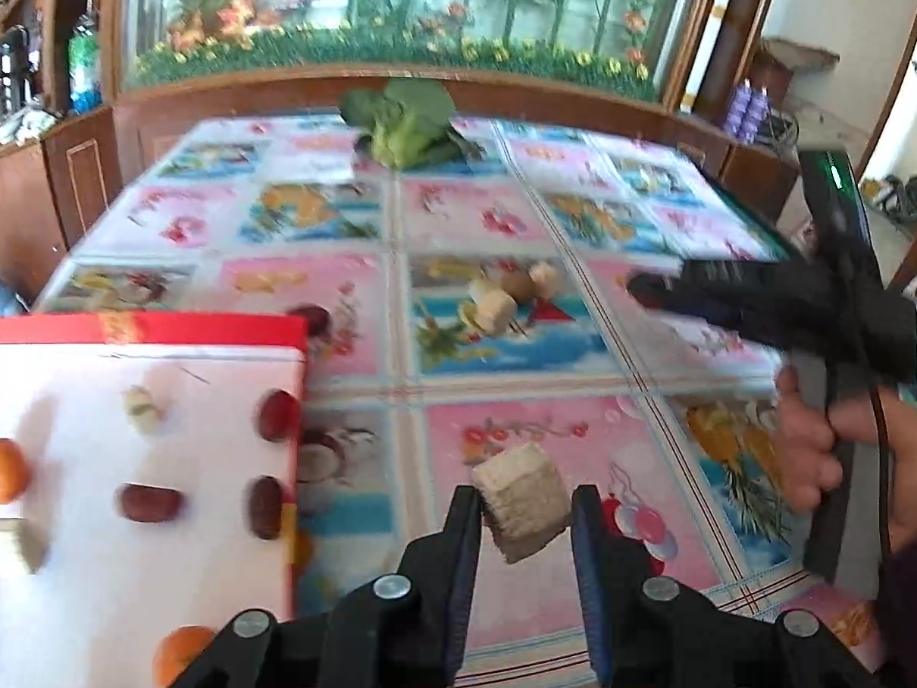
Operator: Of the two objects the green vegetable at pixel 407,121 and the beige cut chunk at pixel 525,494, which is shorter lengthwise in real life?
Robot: The beige cut chunk.
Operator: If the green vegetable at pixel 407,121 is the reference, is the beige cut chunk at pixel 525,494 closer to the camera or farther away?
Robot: Closer.
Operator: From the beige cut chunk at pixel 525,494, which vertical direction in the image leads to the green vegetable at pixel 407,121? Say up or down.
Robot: Up.
